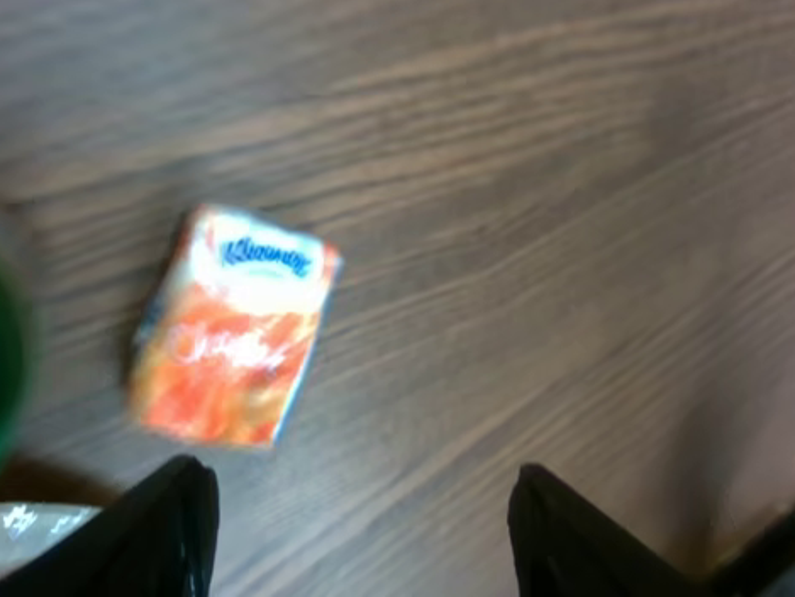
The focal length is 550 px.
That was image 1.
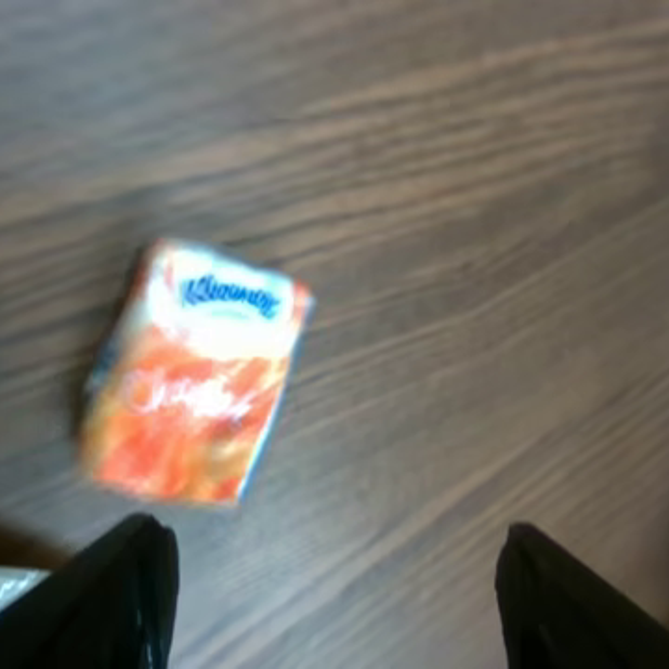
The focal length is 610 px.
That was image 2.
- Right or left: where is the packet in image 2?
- Left.
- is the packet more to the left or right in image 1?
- Left.
